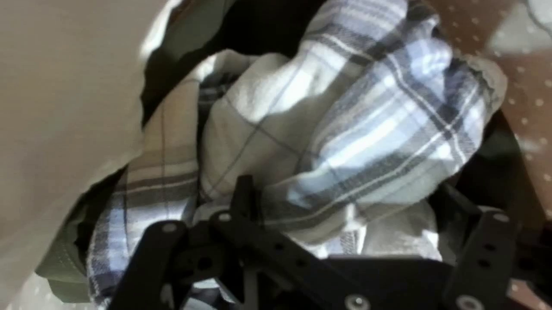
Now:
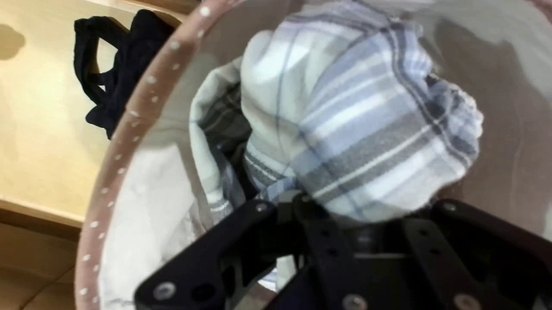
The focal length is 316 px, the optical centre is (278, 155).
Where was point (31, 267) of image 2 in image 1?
out of view
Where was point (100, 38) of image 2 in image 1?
out of view
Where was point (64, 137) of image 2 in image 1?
out of view
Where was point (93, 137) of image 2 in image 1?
out of view
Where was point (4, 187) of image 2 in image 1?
out of view
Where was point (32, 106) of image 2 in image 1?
out of view
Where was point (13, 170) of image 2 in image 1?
out of view
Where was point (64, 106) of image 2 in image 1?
out of view
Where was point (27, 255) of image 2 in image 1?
out of view
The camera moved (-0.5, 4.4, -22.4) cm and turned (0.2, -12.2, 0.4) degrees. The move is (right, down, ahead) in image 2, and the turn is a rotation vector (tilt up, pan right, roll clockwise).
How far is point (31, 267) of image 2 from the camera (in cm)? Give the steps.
In image 1: out of view, so can't triangulate
Depth: about 95.9 cm
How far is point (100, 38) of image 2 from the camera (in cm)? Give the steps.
In image 1: out of view, so can't triangulate
Depth: about 63.2 cm
